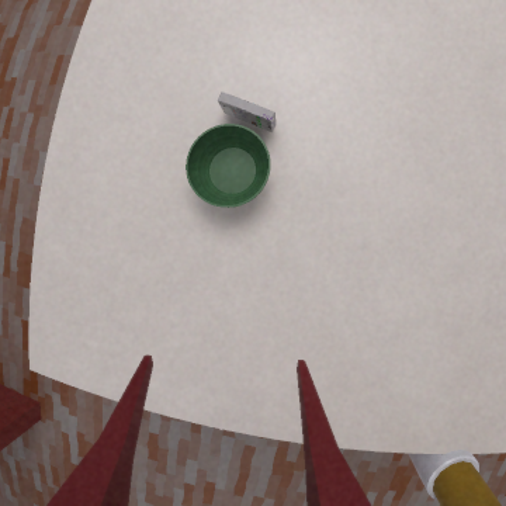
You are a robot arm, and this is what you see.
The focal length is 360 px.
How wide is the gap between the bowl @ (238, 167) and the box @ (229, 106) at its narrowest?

16 mm.

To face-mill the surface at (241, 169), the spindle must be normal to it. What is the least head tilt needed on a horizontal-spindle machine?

90 deg.

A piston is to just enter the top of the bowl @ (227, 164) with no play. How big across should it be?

90 mm.

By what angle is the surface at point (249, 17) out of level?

0 deg.

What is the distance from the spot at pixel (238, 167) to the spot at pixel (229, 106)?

77 mm.

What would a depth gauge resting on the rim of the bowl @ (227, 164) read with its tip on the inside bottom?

39 mm.

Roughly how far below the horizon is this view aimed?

84 deg.

